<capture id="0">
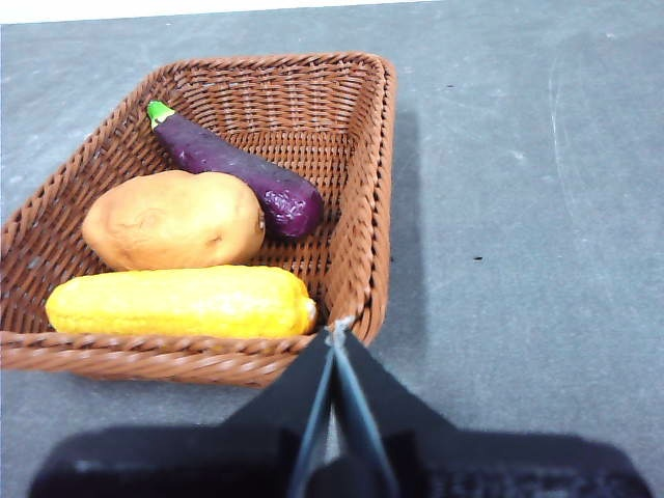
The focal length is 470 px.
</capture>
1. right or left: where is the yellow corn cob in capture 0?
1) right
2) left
2) left
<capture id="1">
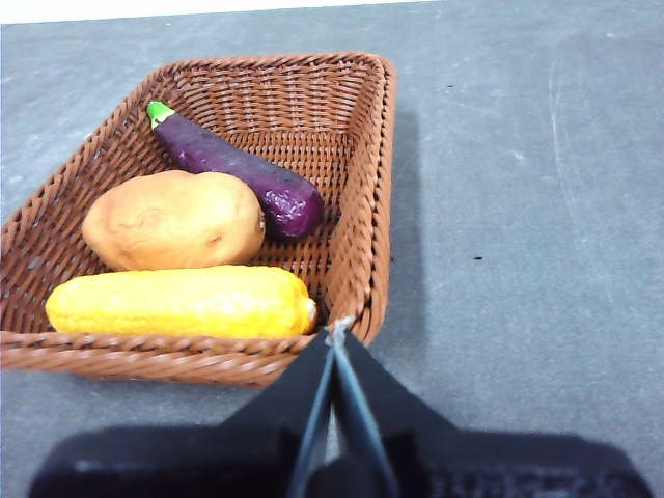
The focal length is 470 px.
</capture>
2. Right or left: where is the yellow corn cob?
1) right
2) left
2) left
